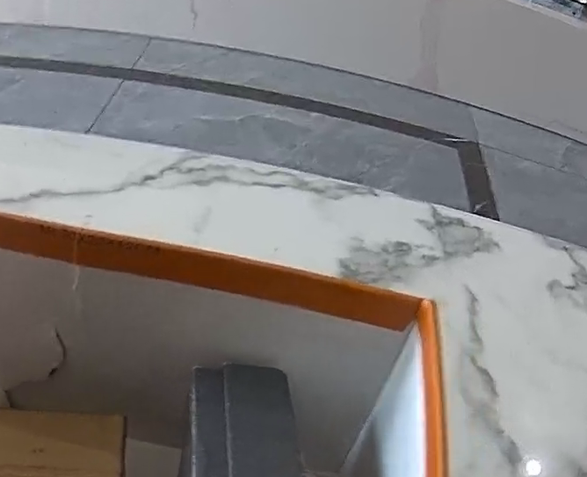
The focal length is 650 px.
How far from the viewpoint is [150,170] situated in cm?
42.2

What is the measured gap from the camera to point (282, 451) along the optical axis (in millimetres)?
183

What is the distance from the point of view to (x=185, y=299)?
21.0 cm

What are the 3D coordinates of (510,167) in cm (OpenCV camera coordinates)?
(47.3, -16.9, 138.4)

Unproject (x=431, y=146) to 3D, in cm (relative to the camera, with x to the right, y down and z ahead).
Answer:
(29.2, -20.1, 136.9)

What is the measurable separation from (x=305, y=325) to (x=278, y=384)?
2.2 centimetres

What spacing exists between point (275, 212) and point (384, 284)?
0.082 m

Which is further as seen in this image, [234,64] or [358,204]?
[234,64]

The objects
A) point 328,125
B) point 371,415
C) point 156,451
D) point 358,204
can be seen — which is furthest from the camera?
point 328,125

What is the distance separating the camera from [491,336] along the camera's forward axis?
365mm

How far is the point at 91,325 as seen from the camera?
22.0 centimetres

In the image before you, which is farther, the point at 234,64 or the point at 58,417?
the point at 234,64

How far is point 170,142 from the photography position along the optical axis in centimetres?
118.4

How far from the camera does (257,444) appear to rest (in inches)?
7.27

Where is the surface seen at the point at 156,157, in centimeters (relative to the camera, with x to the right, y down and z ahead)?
(-9.0, -5.6, 43.5)

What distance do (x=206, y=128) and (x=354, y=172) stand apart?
0.288 meters

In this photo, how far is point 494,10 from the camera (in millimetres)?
1422

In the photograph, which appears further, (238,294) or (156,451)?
(156,451)

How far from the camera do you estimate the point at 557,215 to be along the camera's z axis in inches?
50.73

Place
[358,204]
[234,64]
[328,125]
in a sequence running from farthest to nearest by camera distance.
[234,64] > [328,125] > [358,204]

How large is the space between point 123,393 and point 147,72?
125.4cm

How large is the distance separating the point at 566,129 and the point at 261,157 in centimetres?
85.5

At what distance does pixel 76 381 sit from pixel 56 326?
0.094ft
